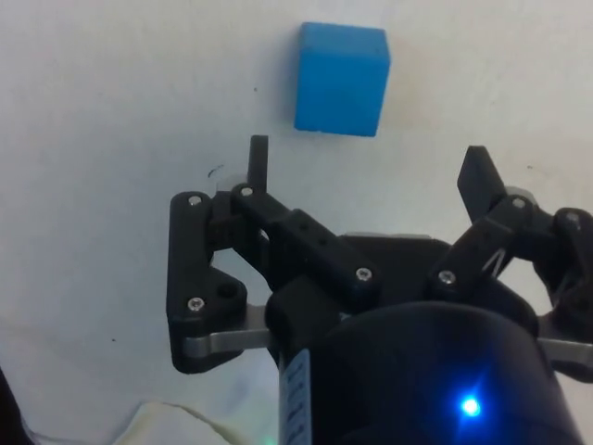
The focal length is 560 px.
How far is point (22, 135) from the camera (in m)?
0.404
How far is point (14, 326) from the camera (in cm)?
52.0
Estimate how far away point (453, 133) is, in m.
0.388
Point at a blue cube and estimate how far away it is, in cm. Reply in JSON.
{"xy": [345, 62], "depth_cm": 31.2}
